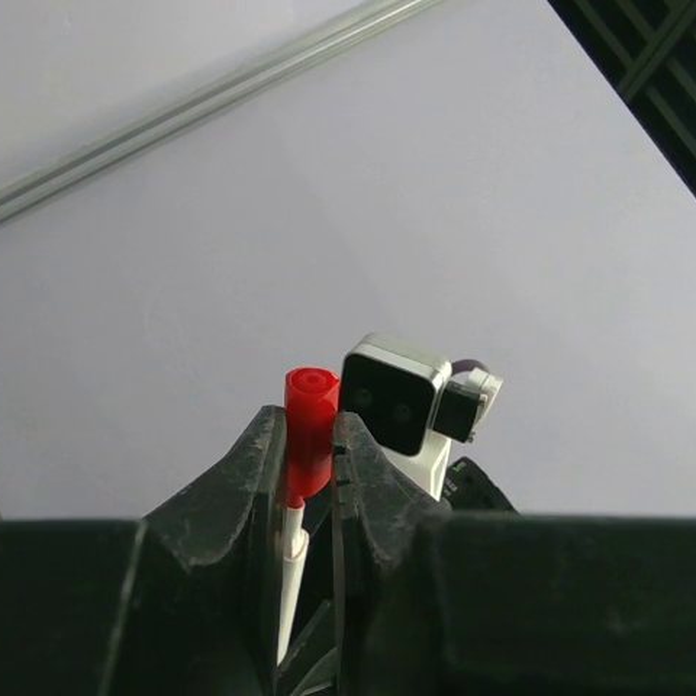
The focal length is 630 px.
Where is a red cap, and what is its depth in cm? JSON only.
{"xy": [309, 380], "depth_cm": 13.9}
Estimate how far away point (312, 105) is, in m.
0.821
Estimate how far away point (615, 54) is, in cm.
237.3
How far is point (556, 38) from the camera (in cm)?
84.6
